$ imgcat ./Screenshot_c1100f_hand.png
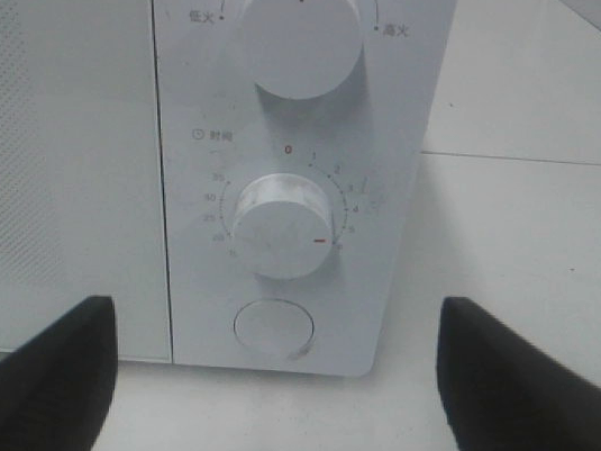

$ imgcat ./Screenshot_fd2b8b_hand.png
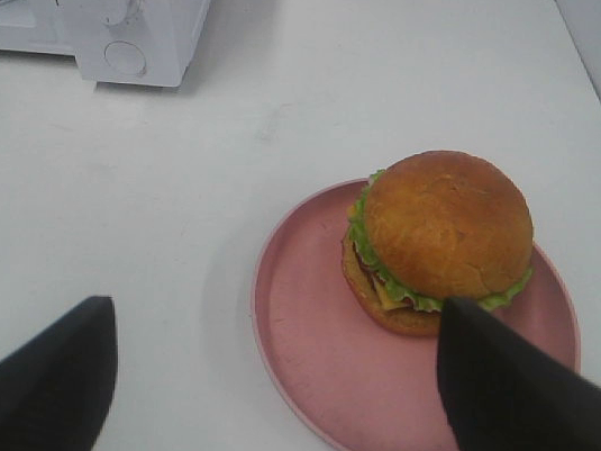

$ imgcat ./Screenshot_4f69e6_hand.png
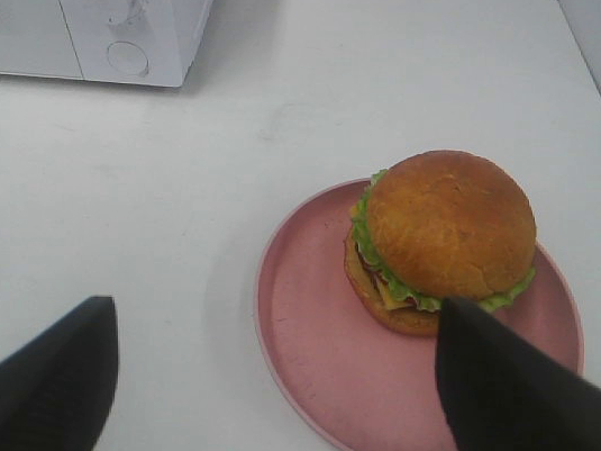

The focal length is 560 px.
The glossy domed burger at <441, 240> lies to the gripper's right.
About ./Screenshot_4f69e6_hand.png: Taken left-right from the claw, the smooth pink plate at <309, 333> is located 0.024 meters right.
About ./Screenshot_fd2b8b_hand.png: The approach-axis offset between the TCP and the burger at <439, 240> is 0.181 meters.
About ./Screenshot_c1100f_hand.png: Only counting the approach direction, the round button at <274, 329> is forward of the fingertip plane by 0.111 meters.
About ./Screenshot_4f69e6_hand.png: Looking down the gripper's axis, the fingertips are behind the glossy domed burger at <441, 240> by 0.180 meters.
